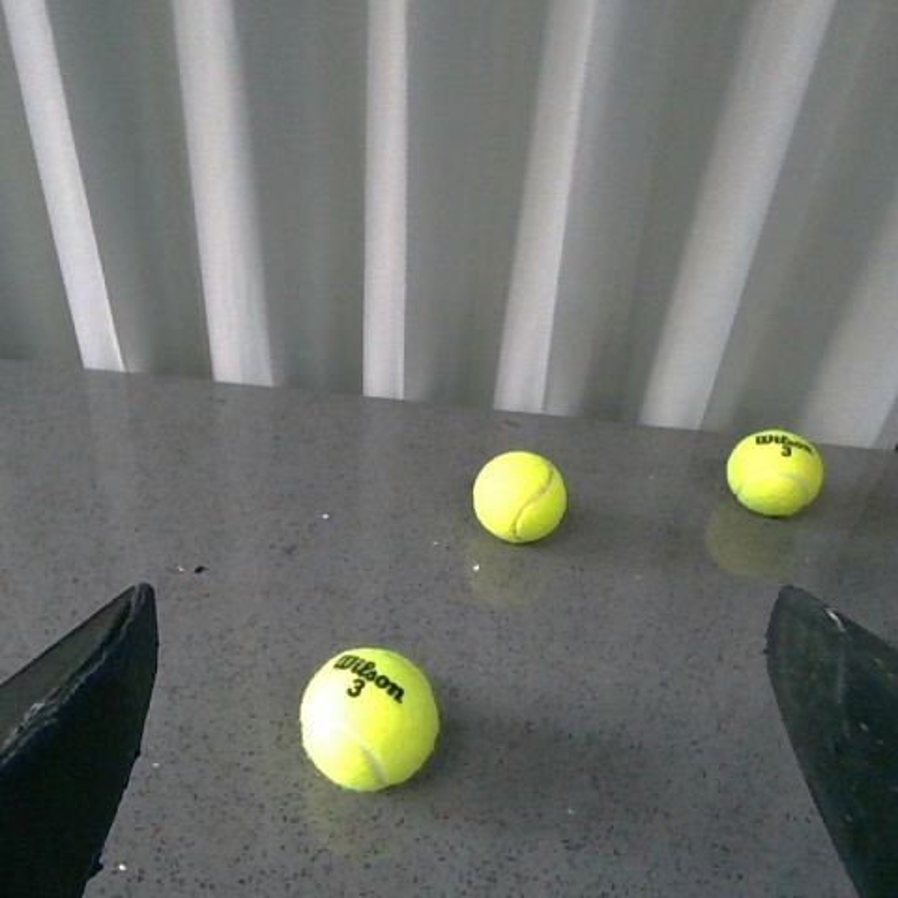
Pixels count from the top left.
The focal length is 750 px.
Input: Sideways, where's the tennis ball at (371, 715) compared to the fingertips?
Output: 1.6 centimetres to the left
Input: How much reach is still needed along the approach axis to get level with the tennis ball at (371, 715)?
1: 10.2 centimetres
2: 16.1 centimetres
3: 25.5 centimetres
Output: 2
